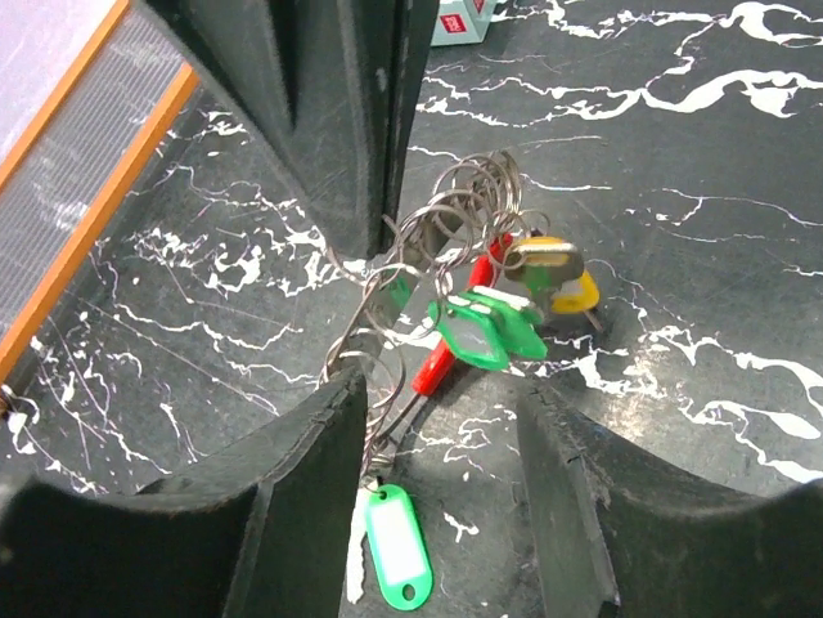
The lateral shift required before the jaws line up with the green key seen at column 468, row 325 is 0.9 centimeters to the right.
From the lens, the white box seen at column 461, row 28 is about 31.5 centimeters away.
The lateral move that lines the hand up with the white box seen at column 461, row 28 is 0.9 centimeters to the right.
The approach depth from the fingertips to the green key seen at column 468, row 325 is about 3.1 centimeters.
